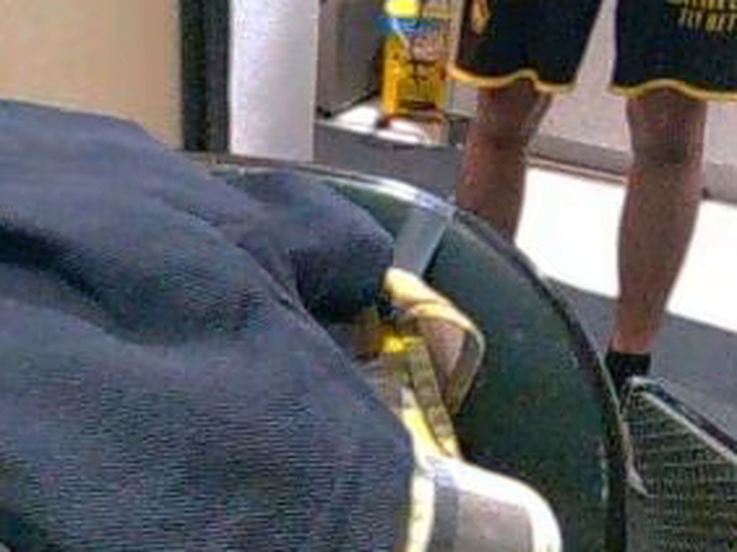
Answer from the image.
Give me the depth of the spot at pixel x=589, y=386.
(A) 0.803 m
(B) 1.194 m
(C) 0.363 m
(D) 0.540 m
C
The spot at pixel x=139, y=285 or the spot at pixel x=678, y=407: which one is nearer the camera?
(A) the spot at pixel x=139, y=285
(B) the spot at pixel x=678, y=407
B
From where this photo was taken, how far away is the spot at pixel x=545, y=63?
(A) 1.097 m
(B) 0.593 m
(C) 0.321 m
A
what depth is the spot at pixel x=527, y=352 at
(A) 0.186 m
(B) 0.361 m
B
How far from the camera would you say the spot at pixel x=542, y=55 is?
(A) 0.617 m
(B) 1.093 m
B
Estimate the camera's range to the spot at pixel x=425, y=456.
(A) 0.578 m
(B) 0.380 m
(C) 0.250 m
C
What is the distance between the spot at pixel x=139, y=285 and the spot at pixel x=678, y=407, measured point to point?
(A) 0.082 m
(B) 0.047 m
(C) 0.256 m
(D) 0.145 m
D
